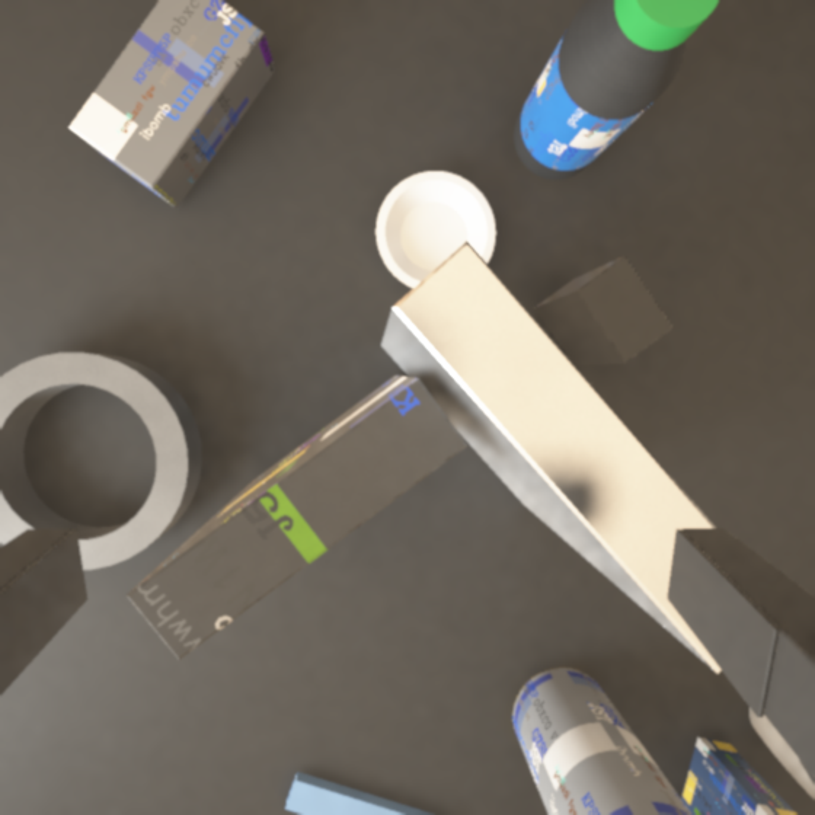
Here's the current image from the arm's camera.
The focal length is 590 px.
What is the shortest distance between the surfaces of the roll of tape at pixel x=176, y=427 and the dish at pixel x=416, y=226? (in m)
~0.126 metres
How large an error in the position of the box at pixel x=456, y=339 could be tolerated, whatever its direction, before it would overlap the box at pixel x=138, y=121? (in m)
~0.125 metres
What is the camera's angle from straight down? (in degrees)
~5°
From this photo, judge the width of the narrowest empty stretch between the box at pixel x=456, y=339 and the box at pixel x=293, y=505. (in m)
~0.005 metres
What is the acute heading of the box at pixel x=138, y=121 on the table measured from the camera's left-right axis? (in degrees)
~54°
